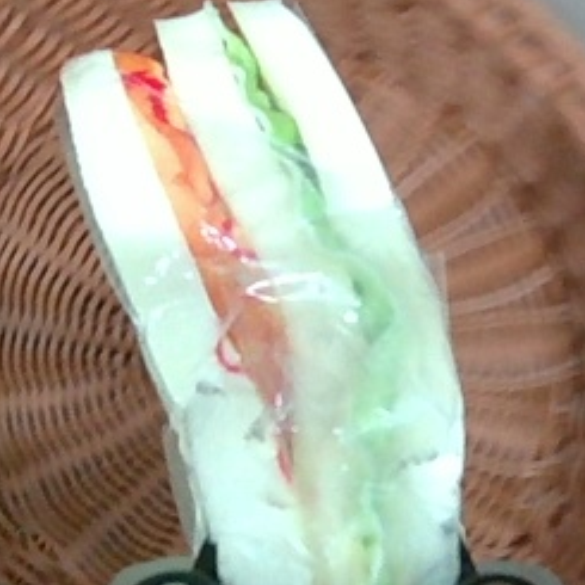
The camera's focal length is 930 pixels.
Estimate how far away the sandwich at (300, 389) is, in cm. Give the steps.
Actual size ≈ 4.5 cm
Opposite edges: (168, 423), (451, 352)
Size in pixels = √((451 - 168)² + (423 - 352)²) = 292 px
Depth = focal length · actual size / size in pixels = 930 · 4.5 / 292 = 14.3 cm
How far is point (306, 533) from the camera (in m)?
0.131
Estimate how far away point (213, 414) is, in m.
0.139
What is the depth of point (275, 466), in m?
0.135
